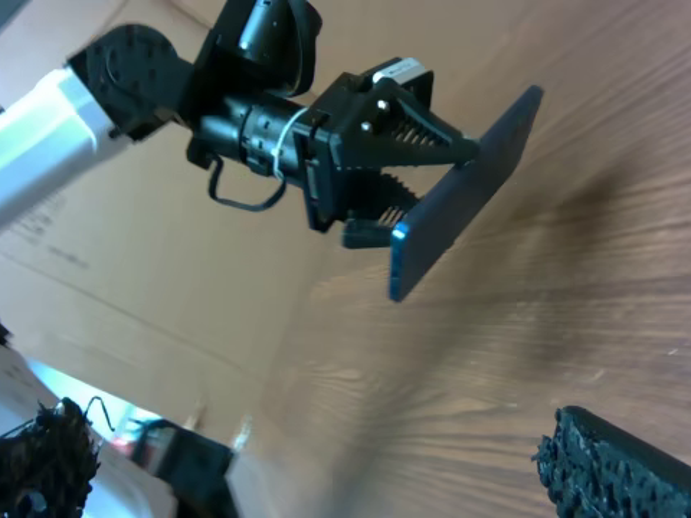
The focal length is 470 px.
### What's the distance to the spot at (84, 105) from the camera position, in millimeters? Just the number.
301

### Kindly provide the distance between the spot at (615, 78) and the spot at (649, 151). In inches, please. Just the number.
4.2

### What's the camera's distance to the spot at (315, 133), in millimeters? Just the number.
272

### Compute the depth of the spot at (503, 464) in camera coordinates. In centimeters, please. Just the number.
30.2

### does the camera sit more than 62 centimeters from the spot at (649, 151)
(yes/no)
No

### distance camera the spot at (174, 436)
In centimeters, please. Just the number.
90.8

